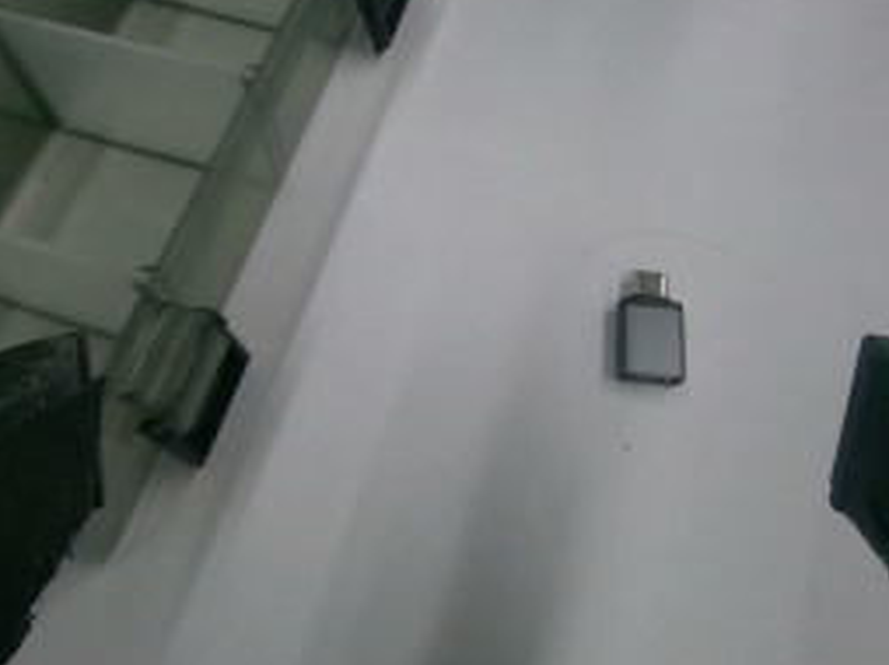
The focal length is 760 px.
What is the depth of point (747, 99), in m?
0.204
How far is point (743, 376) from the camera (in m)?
0.174
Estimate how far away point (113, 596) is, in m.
0.156
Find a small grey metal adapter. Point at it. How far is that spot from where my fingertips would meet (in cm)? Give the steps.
Where the fingertips would meet: pixel (464, 362), depth ≈ 11.4 cm
Small grey metal adapter: pixel (649, 313), depth ≈ 17.2 cm
Forward = object depth − fingertip depth = 17.2 − 11.4 = 5.8 cm
Right of the fingertips ≈ 4.7 cm
Down from the fingertips ≈ -0.7 cm
Distance = √(forward² + right² + down²) = √(5.8² + 4.7² + (-0.7)²) = 7.5 cm
